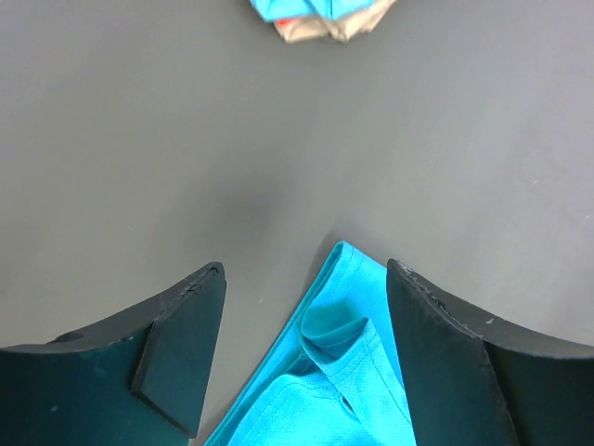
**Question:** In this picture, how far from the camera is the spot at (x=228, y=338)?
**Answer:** Around 236 mm.

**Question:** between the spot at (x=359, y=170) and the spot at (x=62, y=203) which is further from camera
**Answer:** The spot at (x=359, y=170).

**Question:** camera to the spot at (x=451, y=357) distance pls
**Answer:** Around 82 mm.

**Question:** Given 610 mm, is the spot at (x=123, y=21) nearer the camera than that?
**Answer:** Yes.

